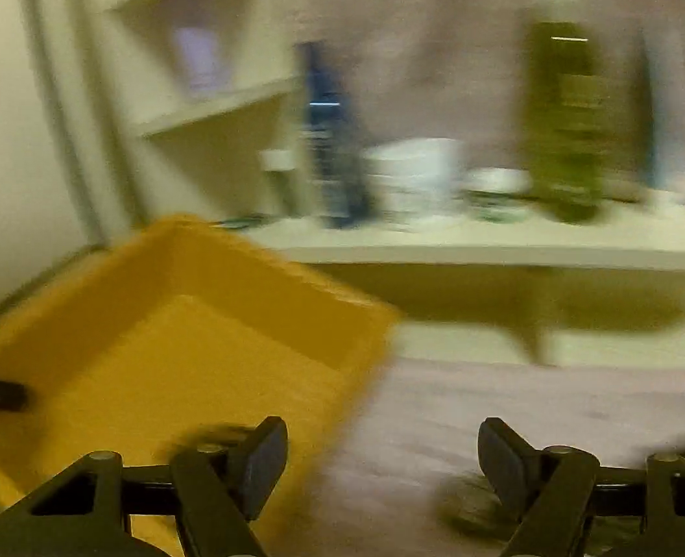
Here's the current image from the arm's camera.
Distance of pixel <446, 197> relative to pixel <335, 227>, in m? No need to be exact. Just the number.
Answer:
0.09
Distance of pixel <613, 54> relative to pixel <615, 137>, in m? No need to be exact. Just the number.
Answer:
0.06
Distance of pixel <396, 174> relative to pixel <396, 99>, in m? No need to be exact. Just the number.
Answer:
0.07
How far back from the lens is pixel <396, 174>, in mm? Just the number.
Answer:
331
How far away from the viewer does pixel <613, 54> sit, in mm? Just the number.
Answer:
264
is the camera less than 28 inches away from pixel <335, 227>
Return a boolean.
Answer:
true
